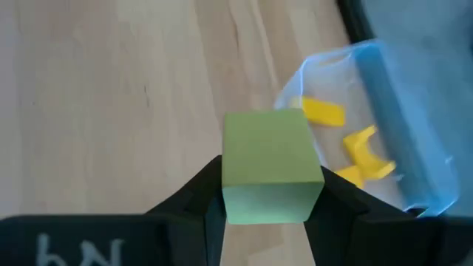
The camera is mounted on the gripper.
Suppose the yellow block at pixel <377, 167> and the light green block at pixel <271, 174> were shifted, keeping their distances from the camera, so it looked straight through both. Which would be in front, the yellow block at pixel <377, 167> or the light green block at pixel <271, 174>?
The light green block.
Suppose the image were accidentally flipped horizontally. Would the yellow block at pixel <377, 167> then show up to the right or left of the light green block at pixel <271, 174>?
Left.
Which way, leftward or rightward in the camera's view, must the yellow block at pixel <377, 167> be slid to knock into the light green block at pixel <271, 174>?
Leftward.
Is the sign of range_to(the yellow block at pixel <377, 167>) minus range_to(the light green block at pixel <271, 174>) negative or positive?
Positive.
